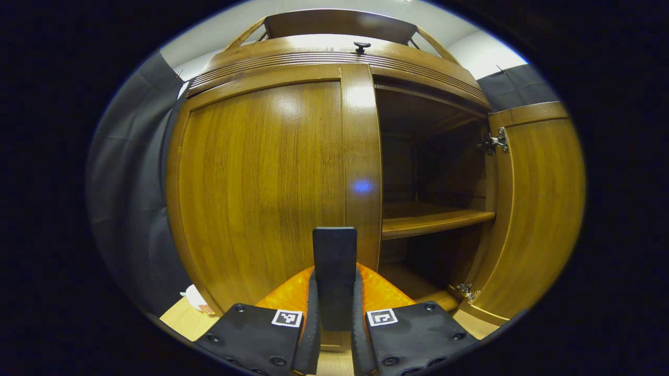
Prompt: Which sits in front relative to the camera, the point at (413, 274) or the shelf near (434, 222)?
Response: the shelf near (434, 222)

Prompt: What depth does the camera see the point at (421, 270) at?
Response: 47.0 centimeters

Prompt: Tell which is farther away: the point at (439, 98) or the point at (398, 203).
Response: the point at (398, 203)

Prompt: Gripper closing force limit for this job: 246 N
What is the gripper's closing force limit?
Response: 246 N

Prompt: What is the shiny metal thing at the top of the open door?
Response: A door hinge

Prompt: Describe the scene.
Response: A fisheye view shows a brown wooden cabinet with one door closed and the right one open, showing a mostly empty interior. A gripper with black and orange parts reaches in from the bottom. Dark fabric hangs at the left.

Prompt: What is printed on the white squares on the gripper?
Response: They have black square marker patterns printed on them.

